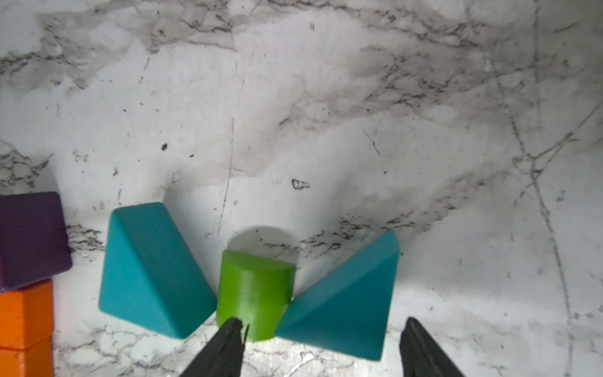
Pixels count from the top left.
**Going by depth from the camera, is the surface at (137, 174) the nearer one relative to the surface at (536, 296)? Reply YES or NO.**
NO.

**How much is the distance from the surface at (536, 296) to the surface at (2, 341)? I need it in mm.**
About 261 mm.

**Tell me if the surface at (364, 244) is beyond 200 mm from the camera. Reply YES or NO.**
NO.

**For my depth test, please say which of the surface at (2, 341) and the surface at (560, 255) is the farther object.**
The surface at (2, 341).

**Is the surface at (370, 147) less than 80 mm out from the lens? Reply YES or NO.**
NO.

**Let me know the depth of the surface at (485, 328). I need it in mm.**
About 113 mm.

